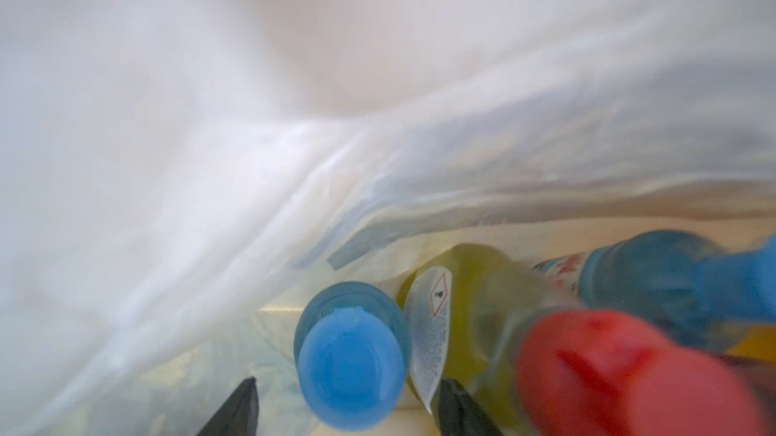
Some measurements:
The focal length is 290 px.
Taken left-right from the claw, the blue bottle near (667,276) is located 5 in right.
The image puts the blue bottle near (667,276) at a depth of 5 in.
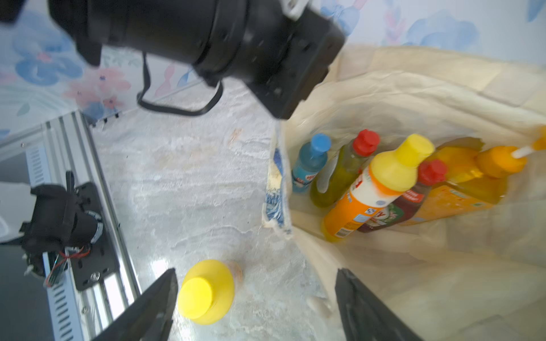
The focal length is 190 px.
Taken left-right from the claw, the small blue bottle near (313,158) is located 3 in right.
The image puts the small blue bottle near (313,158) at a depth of 13 in.
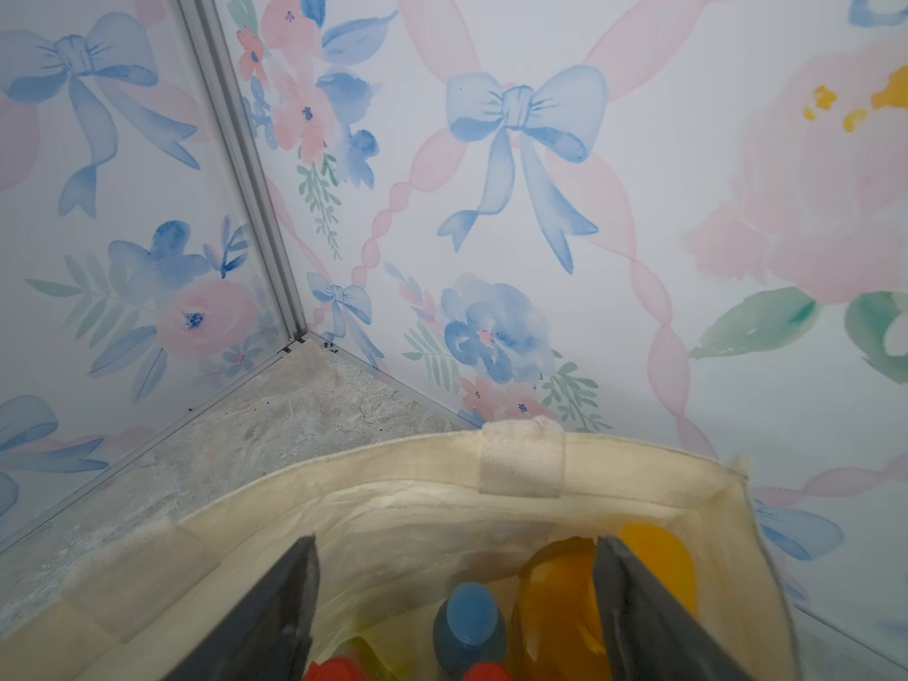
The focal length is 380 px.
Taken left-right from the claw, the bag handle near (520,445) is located 1 in right.
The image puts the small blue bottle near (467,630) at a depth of 9 in.
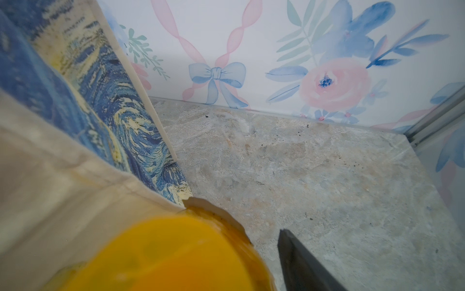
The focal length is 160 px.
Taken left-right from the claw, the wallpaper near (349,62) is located 10 in right.
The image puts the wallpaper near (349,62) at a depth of 13 in.
